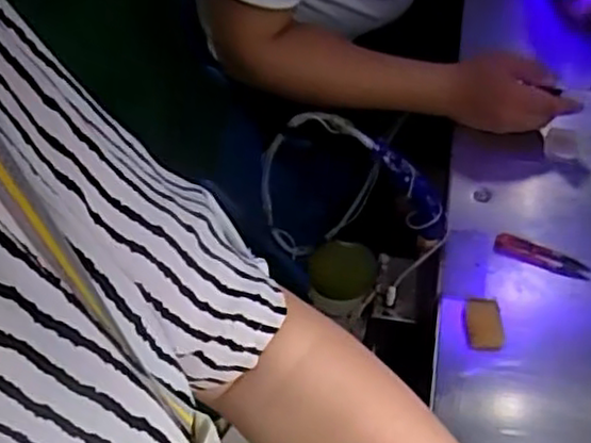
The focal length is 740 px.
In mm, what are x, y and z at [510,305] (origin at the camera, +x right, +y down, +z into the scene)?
(214, 84, 727)

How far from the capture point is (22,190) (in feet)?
0.707

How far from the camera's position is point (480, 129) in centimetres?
86.4

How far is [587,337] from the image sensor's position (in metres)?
0.716

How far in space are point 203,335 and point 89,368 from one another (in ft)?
0.306

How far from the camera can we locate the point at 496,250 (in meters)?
0.774

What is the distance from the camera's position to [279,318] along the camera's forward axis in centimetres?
34.4

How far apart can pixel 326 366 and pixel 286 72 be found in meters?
0.581

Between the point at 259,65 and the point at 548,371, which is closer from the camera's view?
the point at 548,371

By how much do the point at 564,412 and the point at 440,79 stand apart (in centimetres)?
38.4

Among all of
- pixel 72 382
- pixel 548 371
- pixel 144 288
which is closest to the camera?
pixel 72 382

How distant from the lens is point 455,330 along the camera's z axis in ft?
2.372

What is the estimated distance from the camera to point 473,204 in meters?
0.816

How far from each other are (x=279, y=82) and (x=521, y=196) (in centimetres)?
30.2

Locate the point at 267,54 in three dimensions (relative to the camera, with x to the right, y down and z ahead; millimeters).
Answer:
(-29, -181, 852)

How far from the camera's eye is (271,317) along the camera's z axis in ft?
1.115

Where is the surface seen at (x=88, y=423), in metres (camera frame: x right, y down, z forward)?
(-0.061, 0.060, 0.219)

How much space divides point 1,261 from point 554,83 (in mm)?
729

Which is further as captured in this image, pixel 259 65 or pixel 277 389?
pixel 259 65

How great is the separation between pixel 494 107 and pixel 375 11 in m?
0.246

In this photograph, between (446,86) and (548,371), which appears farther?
(446,86)

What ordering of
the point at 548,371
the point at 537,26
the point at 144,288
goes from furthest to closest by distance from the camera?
the point at 537,26 > the point at 548,371 > the point at 144,288

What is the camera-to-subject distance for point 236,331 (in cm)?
32.5
